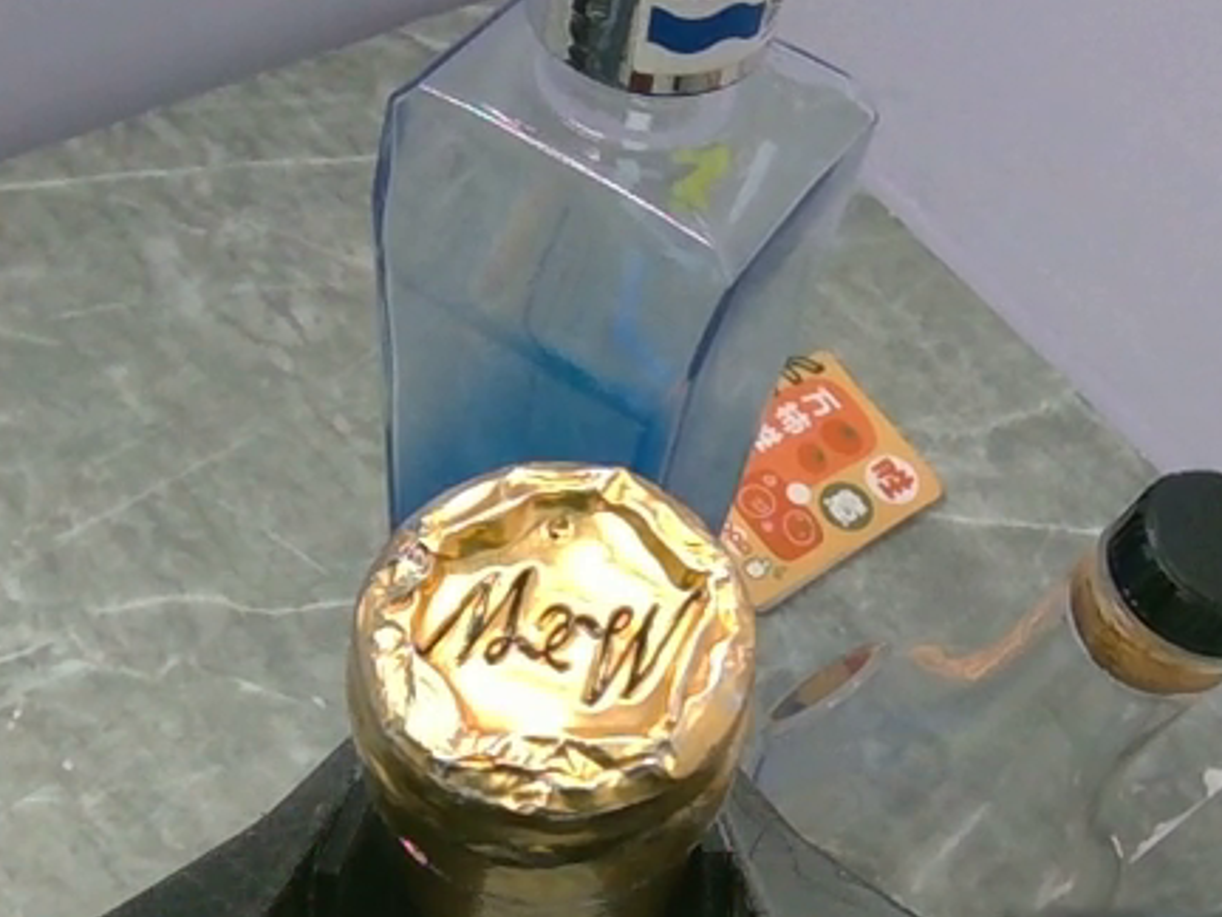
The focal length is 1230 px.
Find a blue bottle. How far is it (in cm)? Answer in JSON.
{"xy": [620, 145], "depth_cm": 17.1}
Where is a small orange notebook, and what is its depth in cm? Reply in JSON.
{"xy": [835, 479], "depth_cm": 48.8}
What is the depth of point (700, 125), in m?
0.169
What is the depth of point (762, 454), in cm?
48.8
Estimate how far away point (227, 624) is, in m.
0.436
